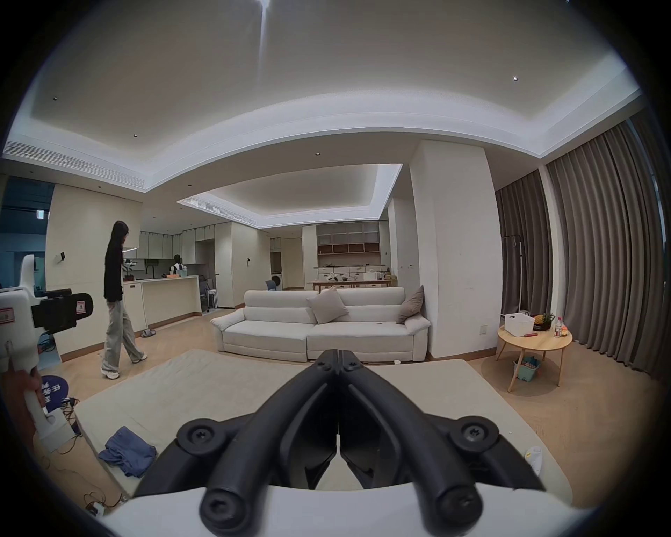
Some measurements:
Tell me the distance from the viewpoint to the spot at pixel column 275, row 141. 1.73 meters.
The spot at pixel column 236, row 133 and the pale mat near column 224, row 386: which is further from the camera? The spot at pixel column 236, row 133.
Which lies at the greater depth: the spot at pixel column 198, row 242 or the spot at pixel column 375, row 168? The spot at pixel column 198, row 242.
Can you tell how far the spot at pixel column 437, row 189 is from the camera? 1.68 meters.
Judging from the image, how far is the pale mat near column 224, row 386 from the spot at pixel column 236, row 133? 2.48 meters.
